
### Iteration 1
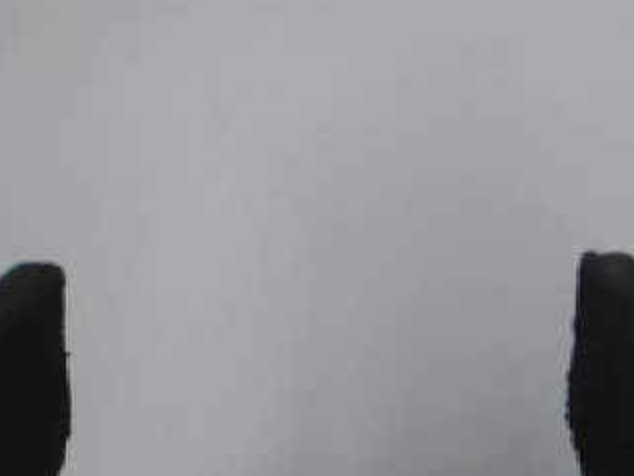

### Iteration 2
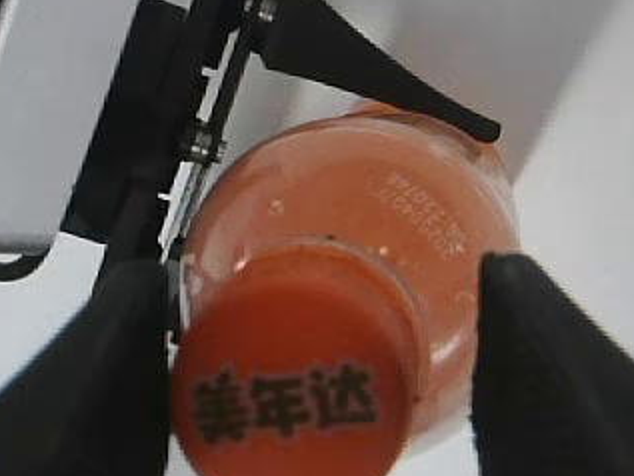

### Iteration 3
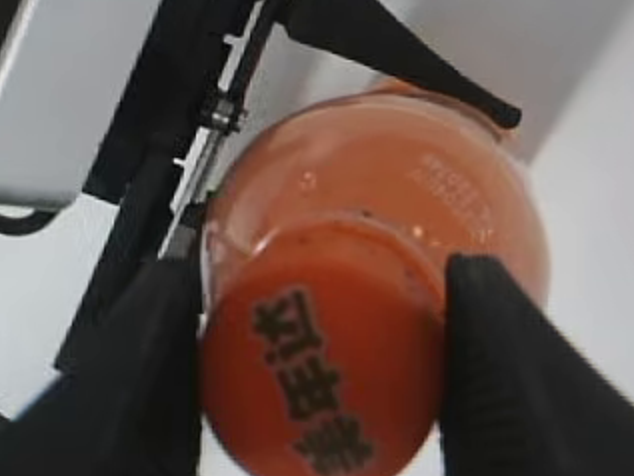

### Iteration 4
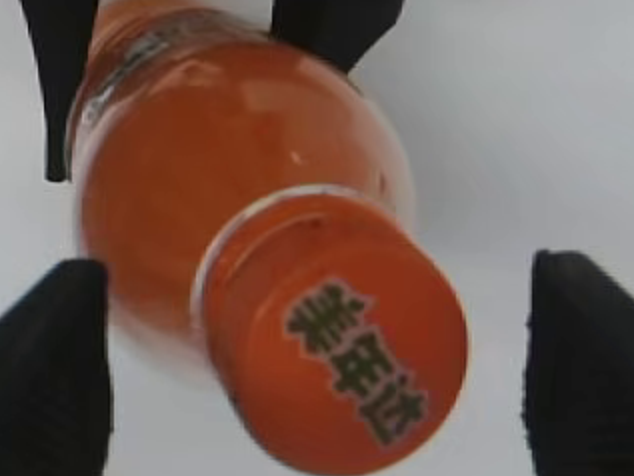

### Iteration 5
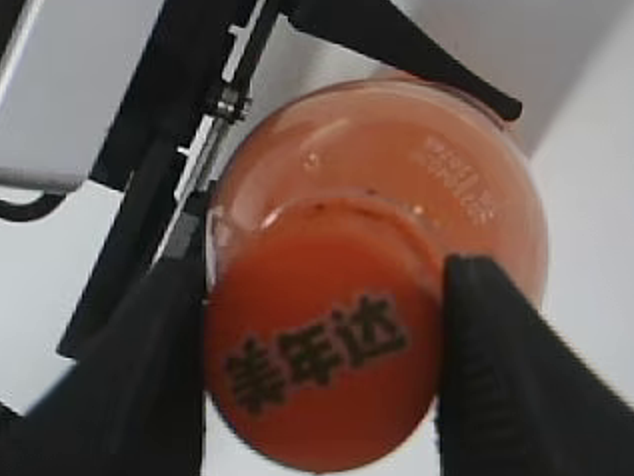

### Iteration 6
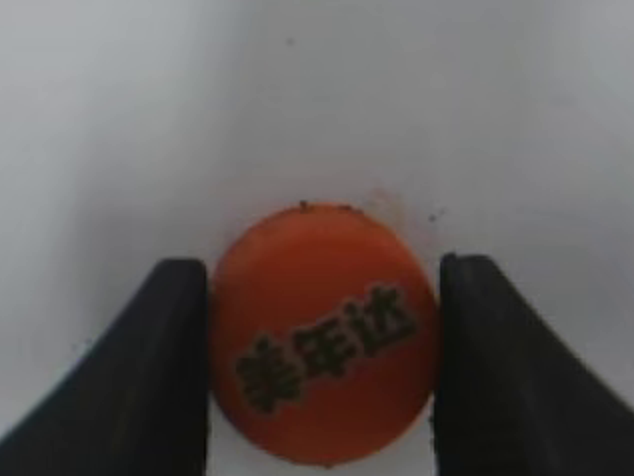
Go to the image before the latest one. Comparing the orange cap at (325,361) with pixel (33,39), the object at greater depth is pixel (33,39).
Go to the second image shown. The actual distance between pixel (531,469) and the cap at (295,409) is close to 3 centimeters.
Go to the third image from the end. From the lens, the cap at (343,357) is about 12 centimeters away.
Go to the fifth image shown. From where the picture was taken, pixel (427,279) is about 12 centimeters away.
